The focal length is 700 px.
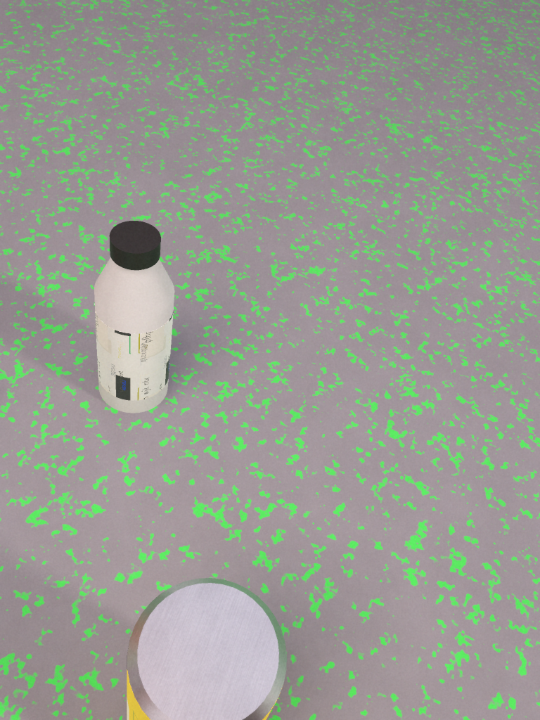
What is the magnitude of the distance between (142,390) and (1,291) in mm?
165

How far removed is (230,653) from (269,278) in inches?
15.17

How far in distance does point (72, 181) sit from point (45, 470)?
0.320 meters

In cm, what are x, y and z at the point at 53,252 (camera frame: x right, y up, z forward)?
(-18.6, 9.2, 60.1)

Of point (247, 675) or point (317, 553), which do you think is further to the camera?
point (317, 553)

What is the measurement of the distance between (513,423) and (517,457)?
32mm

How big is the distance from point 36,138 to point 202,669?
0.583 meters

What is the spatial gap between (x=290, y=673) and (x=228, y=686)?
0.453 ft

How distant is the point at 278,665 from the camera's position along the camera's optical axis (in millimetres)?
288

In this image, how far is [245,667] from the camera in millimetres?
285

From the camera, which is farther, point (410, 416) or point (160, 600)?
point (410, 416)

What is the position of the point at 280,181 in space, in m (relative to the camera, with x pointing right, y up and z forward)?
(0.011, 0.183, 0.720)

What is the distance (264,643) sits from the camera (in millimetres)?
293

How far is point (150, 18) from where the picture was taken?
2.993 feet

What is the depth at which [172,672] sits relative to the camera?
280mm

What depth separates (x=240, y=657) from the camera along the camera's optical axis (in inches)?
11.33

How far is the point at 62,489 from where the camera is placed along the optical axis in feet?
1.503

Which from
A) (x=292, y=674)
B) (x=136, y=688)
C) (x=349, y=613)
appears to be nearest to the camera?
(x=136, y=688)

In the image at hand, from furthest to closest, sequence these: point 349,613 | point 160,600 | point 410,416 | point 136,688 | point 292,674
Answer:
point 410,416, point 349,613, point 292,674, point 160,600, point 136,688

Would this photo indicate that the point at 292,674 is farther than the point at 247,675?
Yes

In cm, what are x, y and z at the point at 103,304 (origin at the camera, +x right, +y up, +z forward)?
(-10.3, 3.4, 43.3)

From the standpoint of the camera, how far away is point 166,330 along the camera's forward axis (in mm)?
460

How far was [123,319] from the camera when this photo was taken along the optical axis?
1.421 ft
